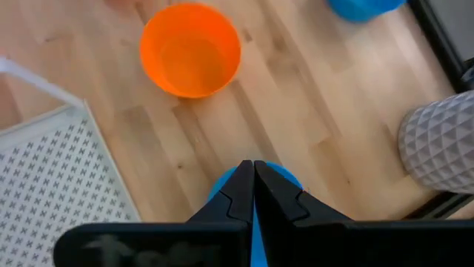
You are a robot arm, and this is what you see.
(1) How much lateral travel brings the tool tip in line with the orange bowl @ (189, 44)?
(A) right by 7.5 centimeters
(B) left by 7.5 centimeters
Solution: (B) left by 7.5 centimeters
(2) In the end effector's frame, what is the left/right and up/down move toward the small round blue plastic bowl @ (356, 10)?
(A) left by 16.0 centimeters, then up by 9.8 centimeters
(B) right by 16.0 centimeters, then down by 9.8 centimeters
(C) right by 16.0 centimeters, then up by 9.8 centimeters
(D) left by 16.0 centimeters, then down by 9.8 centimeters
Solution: (C) right by 16.0 centimeters, then up by 9.8 centimeters
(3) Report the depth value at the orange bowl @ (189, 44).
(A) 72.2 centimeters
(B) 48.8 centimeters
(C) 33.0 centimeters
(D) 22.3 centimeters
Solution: (C) 33.0 centimeters
